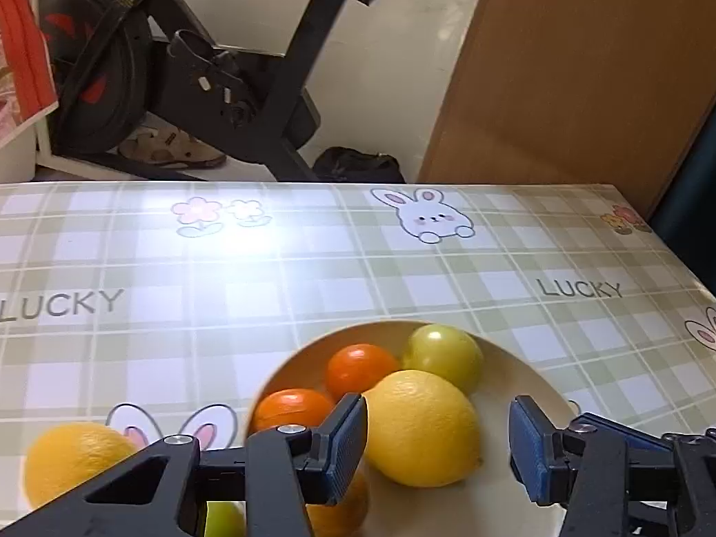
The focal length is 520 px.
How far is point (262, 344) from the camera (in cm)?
29.4
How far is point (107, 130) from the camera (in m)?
0.938
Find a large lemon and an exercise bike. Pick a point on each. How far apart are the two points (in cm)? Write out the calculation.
Large lemon: pixel (425, 433), depth ≈ 22.0 cm
Exercise bike: pixel (248, 105), depth ≈ 91.6 cm
Difference in the image plane ≈ 54.5 cm
Depth difference = 91.6 - 22.0 = 69.6 cm
Straight-line distance = √(difference in the image plane² + depth difference²) = √(54.5² + 69.6²) = 88.4 cm
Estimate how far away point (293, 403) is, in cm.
22.8
